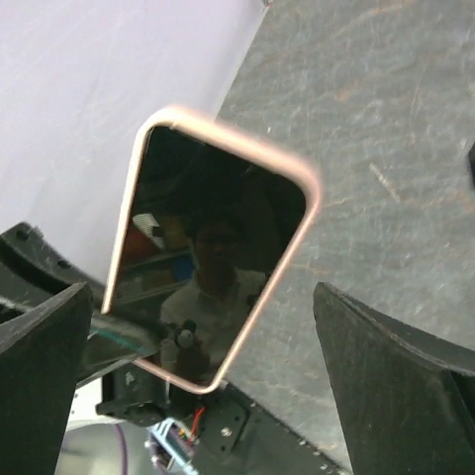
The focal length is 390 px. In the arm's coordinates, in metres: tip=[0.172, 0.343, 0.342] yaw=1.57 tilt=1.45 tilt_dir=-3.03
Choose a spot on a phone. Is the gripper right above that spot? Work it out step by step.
Phone: at (222, 205)
Spot straight below the gripper: (257, 316)
Gap right in the picture: about 0.016 m (as if seen from straight overhead; perspective puts the point's pixel left of the landing spot)
Gap up in the picture: about 0.031 m
Picture right, in the arm's axes = (cos(yaw), sin(yaw)) = (cos(1.57), sin(1.57)) = (0.001, 1.000)
Picture up, in the arm's axes = (-sin(yaw), cos(yaw)) = (-1.000, 0.001)
Move = gap right * picture right + gap up * picture up = 0.016 * (0.001, 1.000) + 0.031 * (-1.000, 0.001) = (-0.031, 0.016) m
Target = tip + move = (0.172, 0.343) + (-0.031, 0.016) = (0.141, 0.359) m
Distance to move = sqrt((-0.031)^2 + 0.016^2) = 0.035 m
Lined up (within 0.02 m)? 0.035 >= 0.02, so no
